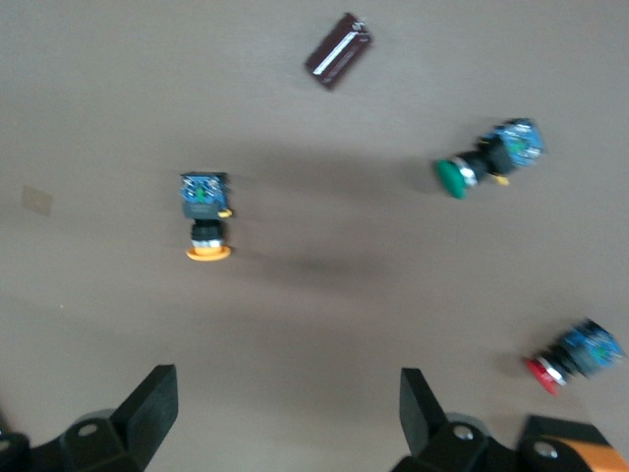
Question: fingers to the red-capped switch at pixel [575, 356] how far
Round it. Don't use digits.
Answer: Thirty-three centimetres

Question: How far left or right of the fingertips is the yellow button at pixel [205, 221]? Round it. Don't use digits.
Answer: Left nine centimetres

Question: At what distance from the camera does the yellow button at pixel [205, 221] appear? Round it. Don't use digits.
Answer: Thirty-five centimetres

